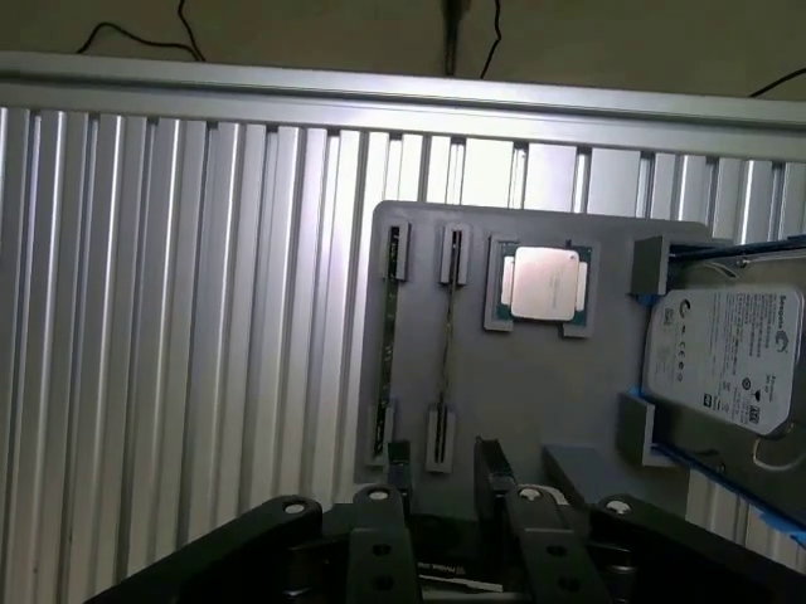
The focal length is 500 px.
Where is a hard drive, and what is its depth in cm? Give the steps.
Position in the image: (724, 359)
Opposite edges: (713, 416), (731, 286)
Size in the image = √((731 - 713)² + (416 - 286)²) = 131 px
Real size ≈ 6.0 cm
Distance = focal length · real size / size in the image = 500 · 6.0 / 131 = 22.9 cm
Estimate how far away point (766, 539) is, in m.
0.309
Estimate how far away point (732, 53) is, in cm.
108.3
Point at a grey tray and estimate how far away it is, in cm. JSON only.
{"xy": [528, 403], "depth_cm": 30.5}
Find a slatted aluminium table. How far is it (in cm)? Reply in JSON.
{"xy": [165, 316], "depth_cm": 32.4}
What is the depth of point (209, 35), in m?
1.160
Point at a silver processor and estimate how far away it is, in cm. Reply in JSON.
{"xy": [543, 282], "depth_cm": 29.0}
